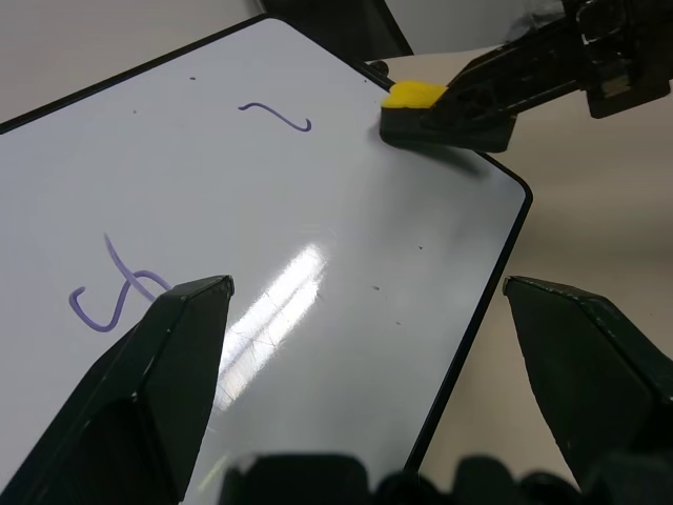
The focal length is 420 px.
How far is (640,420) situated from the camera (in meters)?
0.062

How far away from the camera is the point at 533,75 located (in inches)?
7.03

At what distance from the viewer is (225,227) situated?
0.182 meters

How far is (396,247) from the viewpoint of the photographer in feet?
0.680

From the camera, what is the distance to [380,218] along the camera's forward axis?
0.215 metres

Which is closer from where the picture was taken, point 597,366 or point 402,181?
point 597,366

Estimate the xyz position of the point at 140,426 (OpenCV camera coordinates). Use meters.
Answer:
(-0.028, 0.025, 0.060)

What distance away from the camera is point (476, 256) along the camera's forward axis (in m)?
0.220

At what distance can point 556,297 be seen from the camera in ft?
0.269

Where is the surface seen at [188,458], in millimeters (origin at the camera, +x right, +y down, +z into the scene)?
(-26, 37, 74)

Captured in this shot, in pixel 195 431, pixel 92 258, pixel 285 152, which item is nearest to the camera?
pixel 195 431

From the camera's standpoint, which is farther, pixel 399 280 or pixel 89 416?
pixel 399 280

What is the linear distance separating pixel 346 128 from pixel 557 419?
19.4cm

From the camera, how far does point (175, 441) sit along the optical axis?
6.8 centimetres

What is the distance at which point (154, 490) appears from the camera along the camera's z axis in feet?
0.222

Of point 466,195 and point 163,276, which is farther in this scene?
point 466,195

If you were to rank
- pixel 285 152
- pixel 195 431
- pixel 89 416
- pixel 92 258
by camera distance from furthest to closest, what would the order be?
pixel 285 152 > pixel 92 258 > pixel 195 431 > pixel 89 416

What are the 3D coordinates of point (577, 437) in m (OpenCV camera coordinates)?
(0.045, 0.033, 0.075)

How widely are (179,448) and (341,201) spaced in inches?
6.20

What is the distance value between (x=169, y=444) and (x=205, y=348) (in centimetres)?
2.2

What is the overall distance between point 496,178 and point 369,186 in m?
0.086

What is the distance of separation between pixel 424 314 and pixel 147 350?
14.4cm

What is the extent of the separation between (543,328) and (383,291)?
10.6cm
